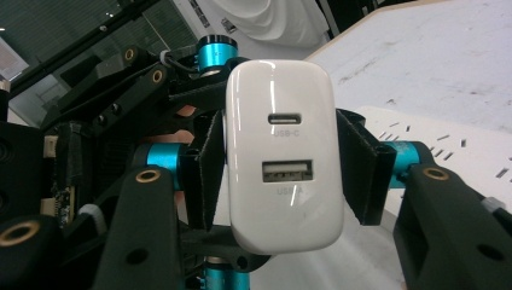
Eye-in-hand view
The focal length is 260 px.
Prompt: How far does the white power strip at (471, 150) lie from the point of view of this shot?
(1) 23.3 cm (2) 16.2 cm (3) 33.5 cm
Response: (2)

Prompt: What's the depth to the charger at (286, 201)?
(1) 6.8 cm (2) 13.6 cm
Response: (1)

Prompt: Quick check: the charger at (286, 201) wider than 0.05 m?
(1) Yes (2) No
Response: (2)

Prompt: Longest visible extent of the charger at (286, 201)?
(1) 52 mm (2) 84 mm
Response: (1)

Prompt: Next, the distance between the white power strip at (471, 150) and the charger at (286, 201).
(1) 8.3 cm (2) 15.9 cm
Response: (2)

